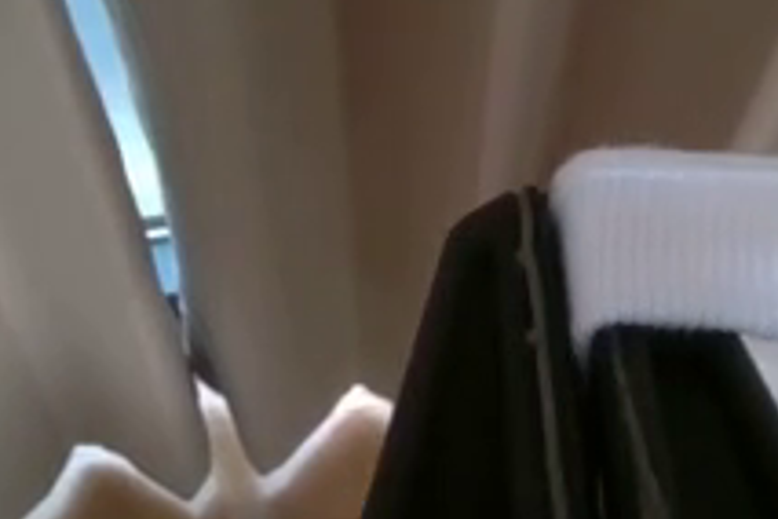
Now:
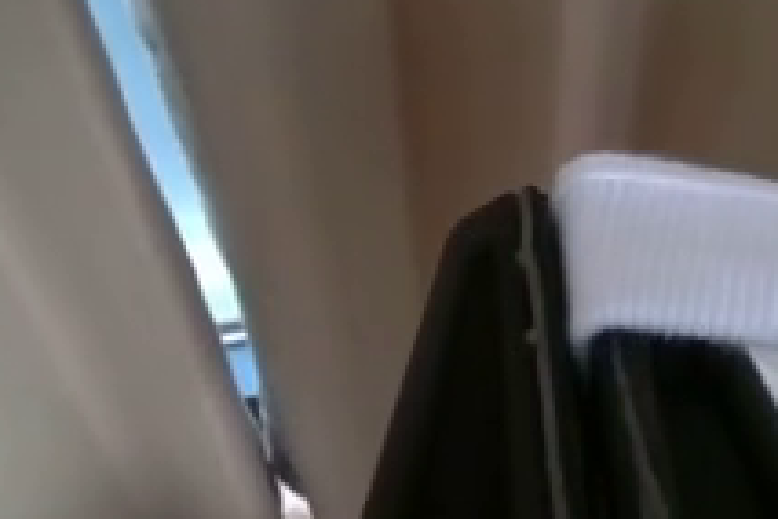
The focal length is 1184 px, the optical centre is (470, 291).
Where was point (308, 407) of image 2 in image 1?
[230, 306]
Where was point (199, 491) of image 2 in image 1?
[118, 390]
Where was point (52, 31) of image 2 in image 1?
out of view
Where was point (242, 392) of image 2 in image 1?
[164, 289]
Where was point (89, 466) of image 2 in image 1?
[6, 363]
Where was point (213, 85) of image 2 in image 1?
out of view
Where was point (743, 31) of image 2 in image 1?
out of view
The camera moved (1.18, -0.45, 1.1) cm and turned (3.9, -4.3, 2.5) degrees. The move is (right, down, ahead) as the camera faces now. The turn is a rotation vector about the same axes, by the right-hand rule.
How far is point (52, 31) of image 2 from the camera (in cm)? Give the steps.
In image 1: out of view, so can't triangulate
Depth by eye: about 59.5 cm
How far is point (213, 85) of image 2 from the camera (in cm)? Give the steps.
In image 1: out of view, so can't triangulate
Depth by eye: about 64.4 cm
